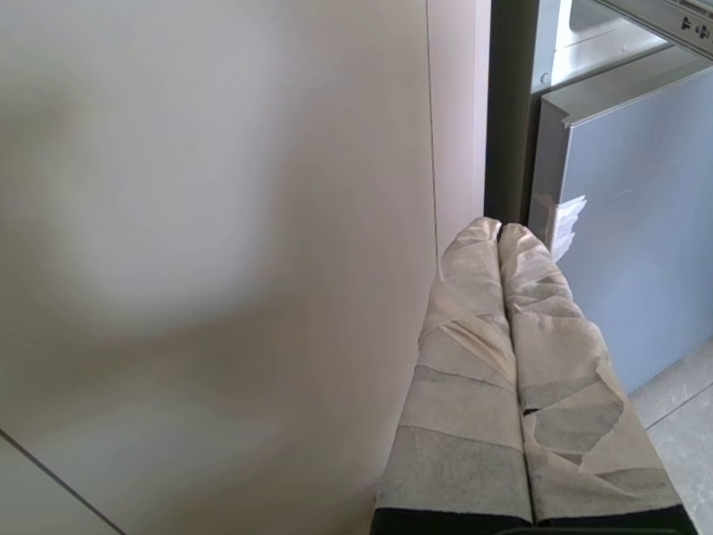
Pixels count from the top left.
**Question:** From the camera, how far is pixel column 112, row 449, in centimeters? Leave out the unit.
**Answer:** 65

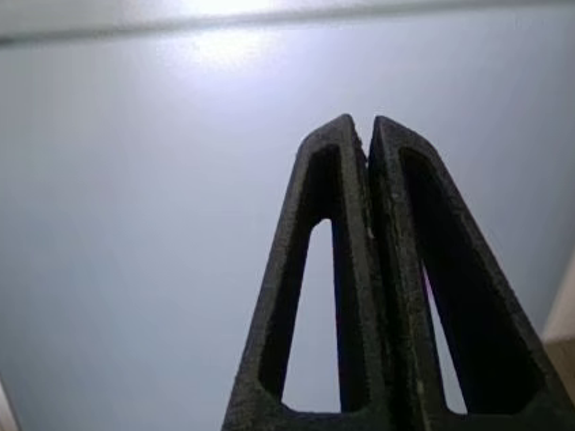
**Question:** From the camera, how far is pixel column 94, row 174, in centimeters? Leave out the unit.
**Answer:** 73

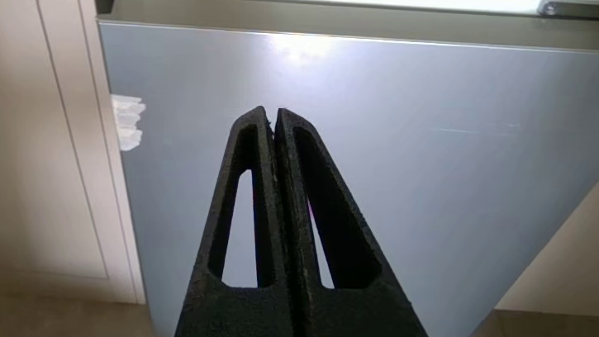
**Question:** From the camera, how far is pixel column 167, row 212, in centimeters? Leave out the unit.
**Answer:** 75

